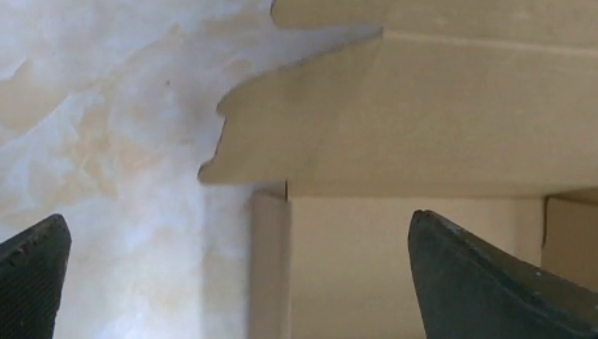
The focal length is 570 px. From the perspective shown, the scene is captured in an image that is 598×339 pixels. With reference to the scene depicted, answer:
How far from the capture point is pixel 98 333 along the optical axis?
0.867 feet

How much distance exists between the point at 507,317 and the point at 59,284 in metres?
0.097

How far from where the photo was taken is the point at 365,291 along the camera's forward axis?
31.1cm

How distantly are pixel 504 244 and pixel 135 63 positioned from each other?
22.9cm

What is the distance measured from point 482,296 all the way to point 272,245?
0.529ft

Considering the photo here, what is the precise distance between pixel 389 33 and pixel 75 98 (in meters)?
0.159

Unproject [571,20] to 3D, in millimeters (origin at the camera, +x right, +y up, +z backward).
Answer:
(81, 45, -175)

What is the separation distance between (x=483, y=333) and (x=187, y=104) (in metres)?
0.198

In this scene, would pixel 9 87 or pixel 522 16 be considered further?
pixel 9 87

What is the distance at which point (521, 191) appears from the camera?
0.315 meters

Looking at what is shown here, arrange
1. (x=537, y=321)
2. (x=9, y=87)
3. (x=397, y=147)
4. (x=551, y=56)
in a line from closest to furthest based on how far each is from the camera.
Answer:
(x=537, y=321), (x=551, y=56), (x=397, y=147), (x=9, y=87)

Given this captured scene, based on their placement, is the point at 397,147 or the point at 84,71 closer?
the point at 397,147

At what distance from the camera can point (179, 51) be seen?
0.270 m

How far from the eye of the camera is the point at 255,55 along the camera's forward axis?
0.283 m

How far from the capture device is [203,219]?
0.278 metres

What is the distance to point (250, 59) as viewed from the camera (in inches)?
11.13

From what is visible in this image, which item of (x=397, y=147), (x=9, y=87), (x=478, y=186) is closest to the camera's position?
(x=397, y=147)

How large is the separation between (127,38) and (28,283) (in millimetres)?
177

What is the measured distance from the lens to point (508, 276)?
0.106m

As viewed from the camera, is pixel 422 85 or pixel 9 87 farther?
pixel 9 87

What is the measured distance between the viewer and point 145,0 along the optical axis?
264mm

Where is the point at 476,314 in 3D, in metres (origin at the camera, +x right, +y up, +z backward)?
(0.033, -0.027, -0.110)

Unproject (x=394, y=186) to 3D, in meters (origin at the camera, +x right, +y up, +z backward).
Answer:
(0.045, -0.008, -0.276)
